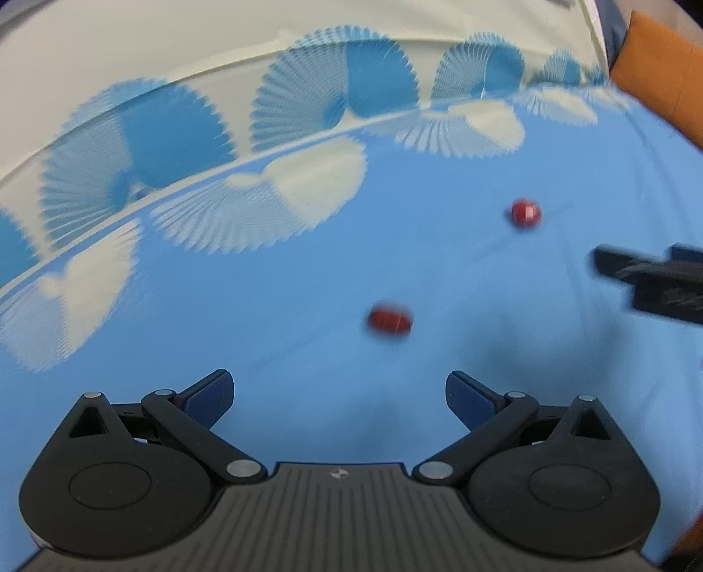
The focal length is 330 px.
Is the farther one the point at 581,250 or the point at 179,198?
the point at 179,198

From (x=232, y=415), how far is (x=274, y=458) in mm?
47

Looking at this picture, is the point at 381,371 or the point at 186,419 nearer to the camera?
the point at 186,419

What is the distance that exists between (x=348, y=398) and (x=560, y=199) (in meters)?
0.338

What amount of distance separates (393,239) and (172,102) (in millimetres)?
306

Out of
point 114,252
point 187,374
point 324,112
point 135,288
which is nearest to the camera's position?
point 187,374

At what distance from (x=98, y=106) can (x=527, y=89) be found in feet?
2.503

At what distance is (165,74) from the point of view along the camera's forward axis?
27.8cm

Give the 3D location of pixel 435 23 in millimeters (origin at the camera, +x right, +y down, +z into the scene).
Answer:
(149, -432, 376)

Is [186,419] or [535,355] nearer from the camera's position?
[186,419]

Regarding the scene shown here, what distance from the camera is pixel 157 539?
0.035m

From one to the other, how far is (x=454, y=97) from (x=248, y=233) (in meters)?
0.440

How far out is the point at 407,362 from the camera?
23.5 centimetres

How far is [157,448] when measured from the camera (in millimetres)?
60

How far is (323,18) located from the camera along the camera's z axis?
0.318 metres

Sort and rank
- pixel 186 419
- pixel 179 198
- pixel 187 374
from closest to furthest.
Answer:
pixel 186 419
pixel 187 374
pixel 179 198

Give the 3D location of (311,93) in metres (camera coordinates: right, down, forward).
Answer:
(-0.043, -0.269, 0.381)

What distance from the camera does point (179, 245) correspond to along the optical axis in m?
0.328

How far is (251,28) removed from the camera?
0.291m

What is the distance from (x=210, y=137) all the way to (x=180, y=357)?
0.889 feet

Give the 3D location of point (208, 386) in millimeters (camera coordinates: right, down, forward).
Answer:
(-50, 35, 112)

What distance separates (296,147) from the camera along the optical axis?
1.346 ft

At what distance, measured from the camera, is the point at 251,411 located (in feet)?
0.733
